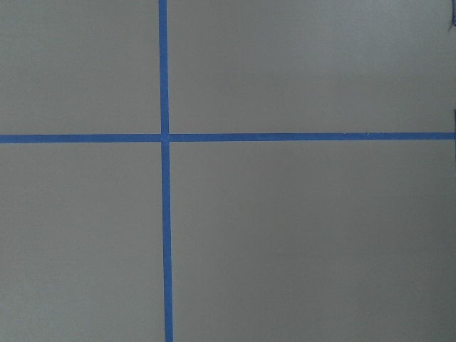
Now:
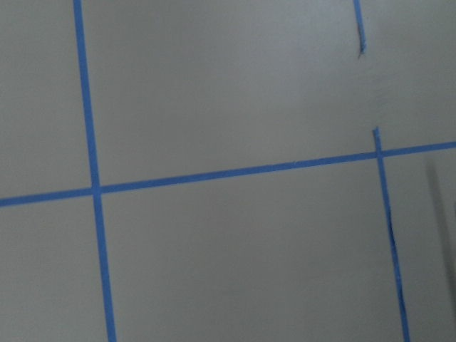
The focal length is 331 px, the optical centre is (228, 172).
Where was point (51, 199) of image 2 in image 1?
[121, 141]
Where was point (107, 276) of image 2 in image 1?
[168, 223]
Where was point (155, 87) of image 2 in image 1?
[233, 39]
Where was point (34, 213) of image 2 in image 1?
[104, 153]
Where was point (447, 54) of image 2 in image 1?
out of view
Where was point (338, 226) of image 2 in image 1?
[405, 205]
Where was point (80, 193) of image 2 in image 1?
[150, 138]
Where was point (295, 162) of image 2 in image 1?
[368, 133]
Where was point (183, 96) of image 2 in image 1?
[260, 51]
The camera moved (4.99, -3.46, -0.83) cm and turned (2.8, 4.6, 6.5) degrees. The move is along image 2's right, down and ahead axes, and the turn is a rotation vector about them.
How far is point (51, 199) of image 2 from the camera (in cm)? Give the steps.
Match in image 1: (121, 141)
Lens distortion: small
Without the rotation = (121, 141) rotated by (-2.8, -4.6, -6.5) degrees = (89, 171)
Parallax in x = 89 - 51 = 38 px
Pixels from centre = 89 - 228 = -139 px
Depth = (focal length * move right - pixels from centre * move ahead) / parallax = (331 * 4.99 - (-139) * (-0.83)) / 38 = (1651.69 - 115.37) / 38 = 1536.32 / 38 = 40.4 cm
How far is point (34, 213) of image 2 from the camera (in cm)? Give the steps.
Match in image 1: (104, 153)
Lens distortion: small
Without the rotation = (104, 153) rotated by (-2.8, -4.6, -6.5) degrees = (72, 185)
Parallax in x = 72 - 34 = 38 px
Pixels from centre = 72 - 228 = -156 px
Depth = (focal length * move right - pixels from centre * move ahead) / parallax = (331 * 4.99 - (-156) * (-0.83)) / 38 = (1651.69 - 129.48) / 38 = 1522.21 / 38 = 40.1 cm
